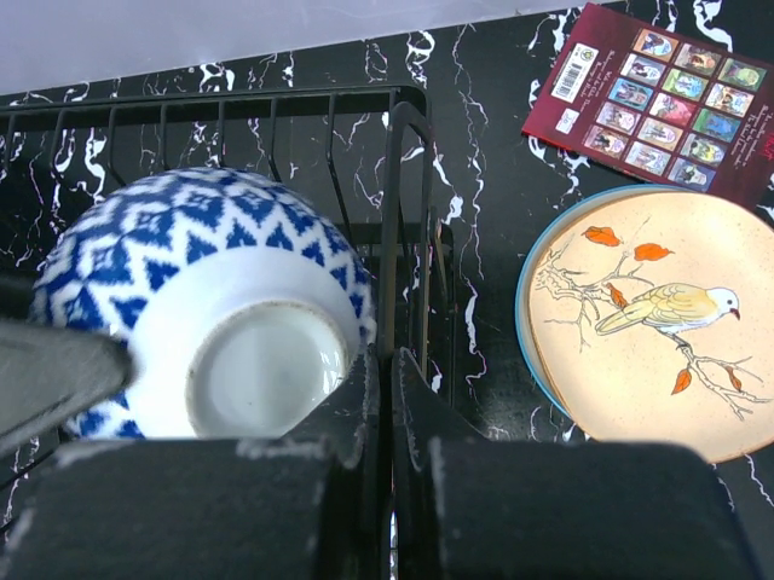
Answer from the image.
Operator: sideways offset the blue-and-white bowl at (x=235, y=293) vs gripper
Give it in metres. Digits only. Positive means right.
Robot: -0.042
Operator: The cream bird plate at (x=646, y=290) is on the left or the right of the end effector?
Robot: right
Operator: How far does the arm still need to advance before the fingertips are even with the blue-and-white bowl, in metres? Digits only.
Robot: 0.005
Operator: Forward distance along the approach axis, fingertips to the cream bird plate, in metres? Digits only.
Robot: 0.155
